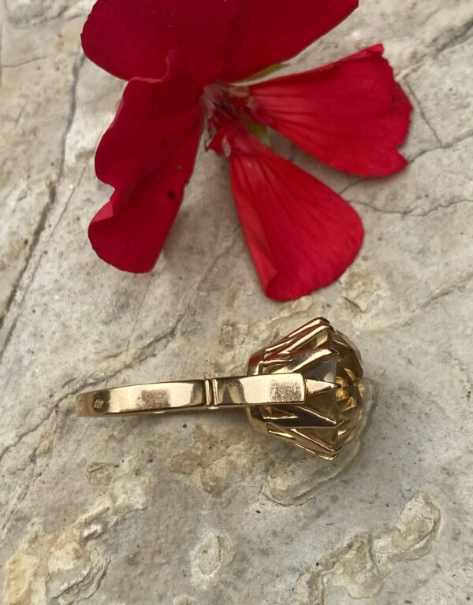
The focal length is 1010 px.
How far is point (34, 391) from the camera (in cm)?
11.6
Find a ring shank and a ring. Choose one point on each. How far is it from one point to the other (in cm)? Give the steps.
Ring shank: pixel (194, 395), depth ~ 10.6 cm
Ring: pixel (268, 391), depth ~ 10.3 cm
Offset across the image ~ 0.8 cm
Depth offset = 10.6 - 10.3 = 0.3 cm
Total distance = sqrt(offset across the image**2 + depth offset**2) = sqrt(0.8**2 + 0.3**2) = 0.9 cm
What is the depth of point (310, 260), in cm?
11.4
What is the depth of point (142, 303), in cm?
11.8
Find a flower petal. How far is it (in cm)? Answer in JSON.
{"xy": [146, 168], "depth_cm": 10.7}
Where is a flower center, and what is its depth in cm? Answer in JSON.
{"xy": [224, 101], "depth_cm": 11.3}
